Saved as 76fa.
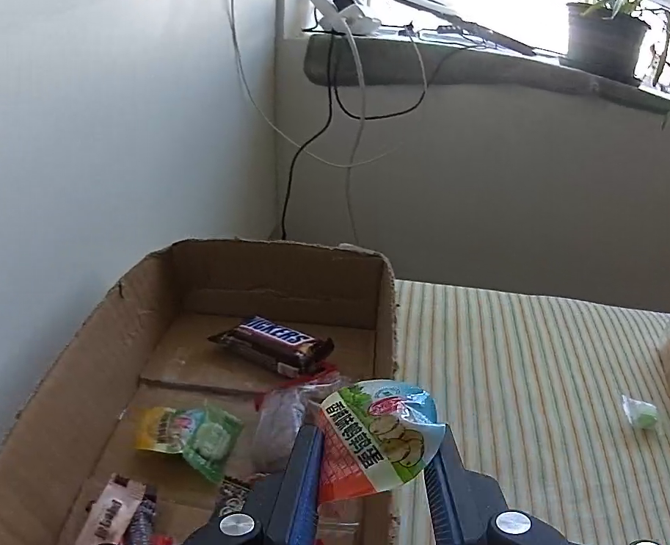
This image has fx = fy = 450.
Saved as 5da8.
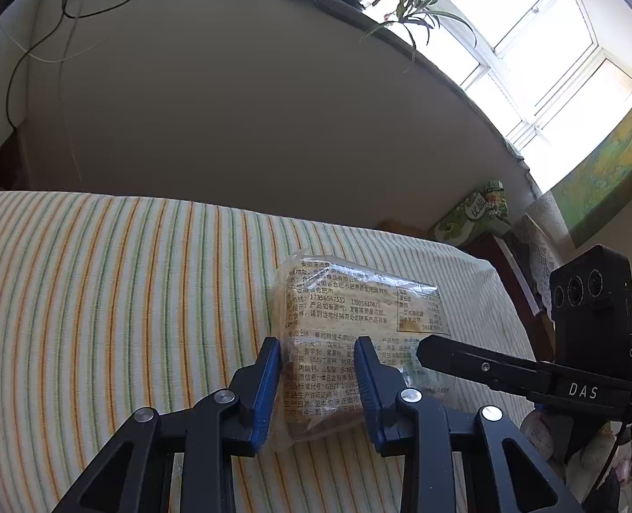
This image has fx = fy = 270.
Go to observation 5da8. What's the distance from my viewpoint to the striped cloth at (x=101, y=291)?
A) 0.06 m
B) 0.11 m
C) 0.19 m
B
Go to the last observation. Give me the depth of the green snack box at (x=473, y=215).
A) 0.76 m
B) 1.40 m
A
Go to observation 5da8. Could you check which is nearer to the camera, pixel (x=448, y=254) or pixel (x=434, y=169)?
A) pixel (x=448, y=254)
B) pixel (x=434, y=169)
A
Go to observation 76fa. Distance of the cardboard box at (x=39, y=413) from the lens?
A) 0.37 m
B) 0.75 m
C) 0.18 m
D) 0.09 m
C
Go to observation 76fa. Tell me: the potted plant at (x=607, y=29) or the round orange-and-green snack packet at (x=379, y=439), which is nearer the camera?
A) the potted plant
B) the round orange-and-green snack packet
B
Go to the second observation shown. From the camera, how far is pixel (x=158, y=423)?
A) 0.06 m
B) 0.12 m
A
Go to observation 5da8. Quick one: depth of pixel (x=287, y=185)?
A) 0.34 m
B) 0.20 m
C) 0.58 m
C
